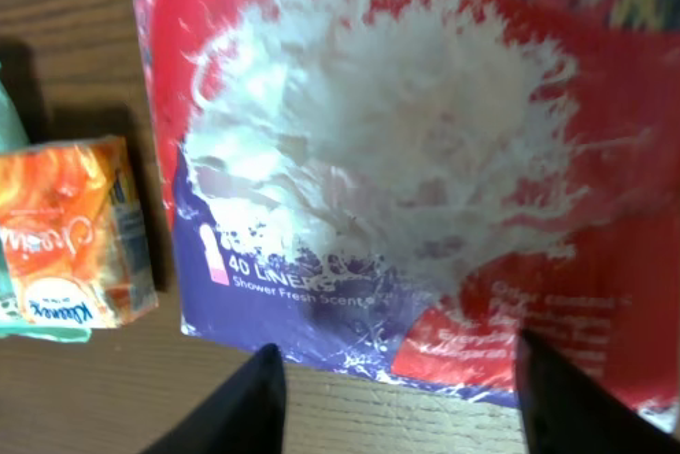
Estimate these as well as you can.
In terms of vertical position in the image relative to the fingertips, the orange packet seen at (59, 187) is further up.
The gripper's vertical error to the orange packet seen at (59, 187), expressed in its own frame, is 0.012 metres up.
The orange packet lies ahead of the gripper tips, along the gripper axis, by 0.081 metres.
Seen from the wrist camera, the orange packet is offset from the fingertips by 0.122 metres to the left.
